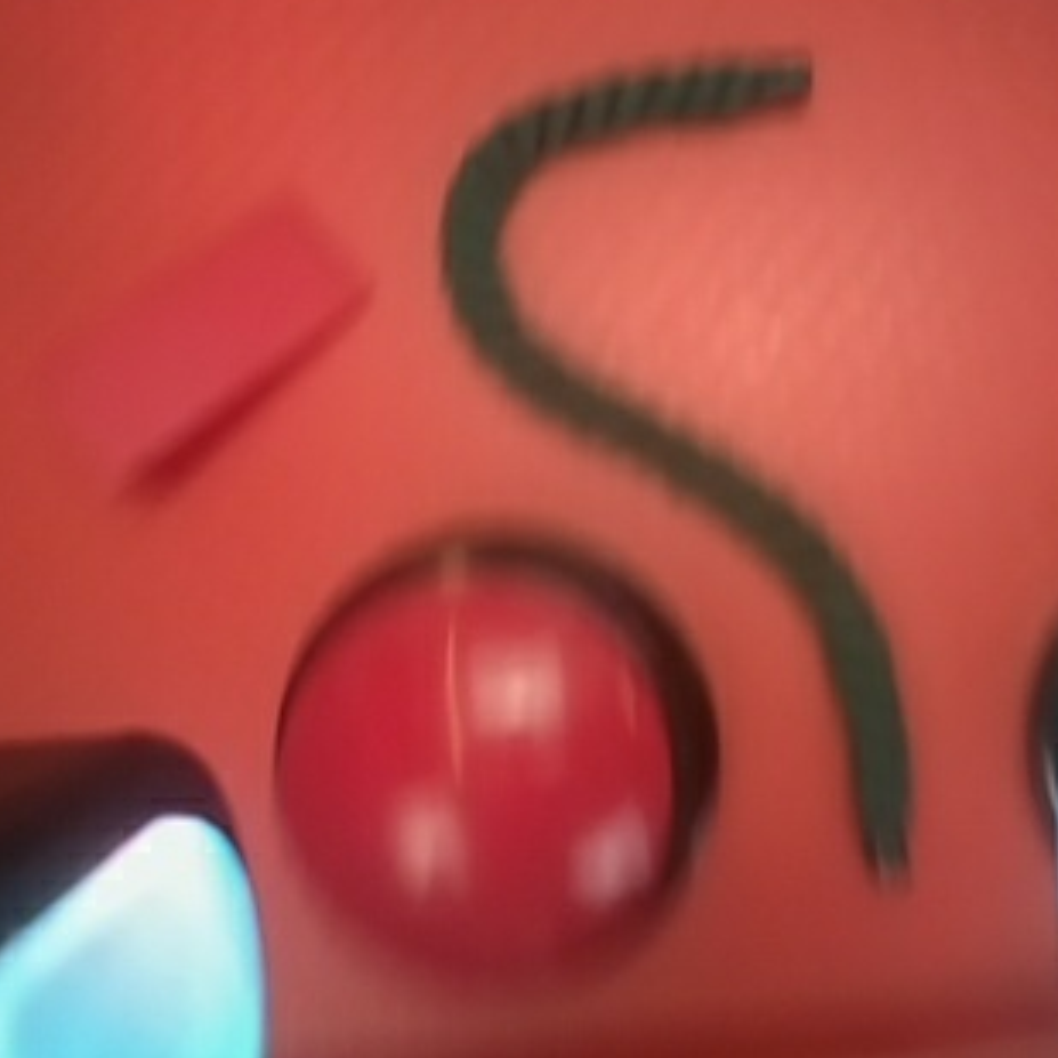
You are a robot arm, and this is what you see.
the red button at (487, 796), width Approximately 7.8cm.
What is the distance between the camera and the red button at (487, 796)? Approximately 20.0cm.
